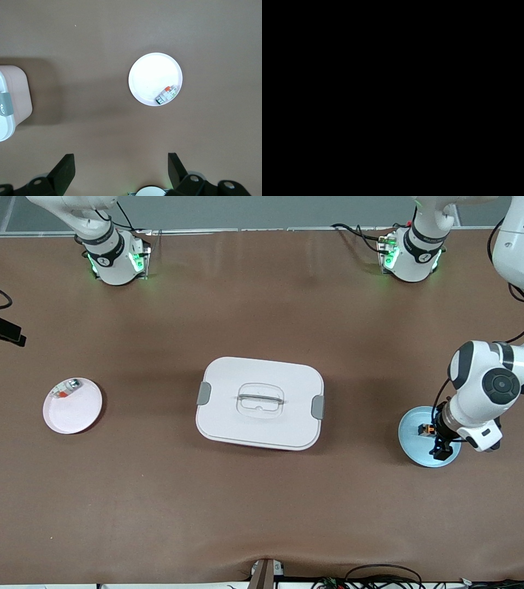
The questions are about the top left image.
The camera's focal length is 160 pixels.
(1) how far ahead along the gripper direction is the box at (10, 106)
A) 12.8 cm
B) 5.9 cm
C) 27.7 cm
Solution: C
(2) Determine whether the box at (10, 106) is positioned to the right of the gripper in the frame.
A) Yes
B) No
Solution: B
